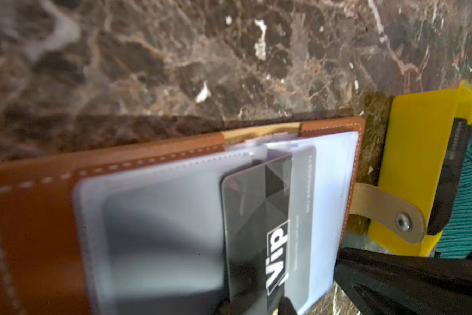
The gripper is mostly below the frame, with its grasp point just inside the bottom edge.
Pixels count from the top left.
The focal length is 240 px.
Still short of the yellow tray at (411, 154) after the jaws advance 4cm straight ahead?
Yes.
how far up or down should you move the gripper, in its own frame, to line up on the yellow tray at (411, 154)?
2.3cm up.
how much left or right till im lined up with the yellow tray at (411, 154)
11.9cm to the right.
